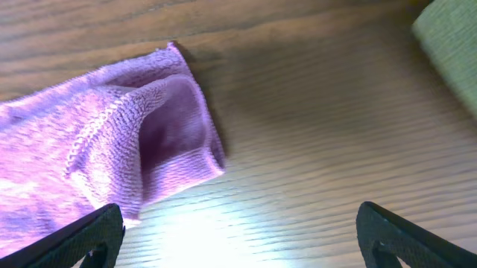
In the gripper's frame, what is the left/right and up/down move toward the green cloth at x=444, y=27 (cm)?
Right 11.9 cm / up 6.9 cm

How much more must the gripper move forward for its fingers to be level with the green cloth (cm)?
8.0 cm

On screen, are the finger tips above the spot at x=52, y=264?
Yes

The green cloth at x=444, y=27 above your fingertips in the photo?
Yes

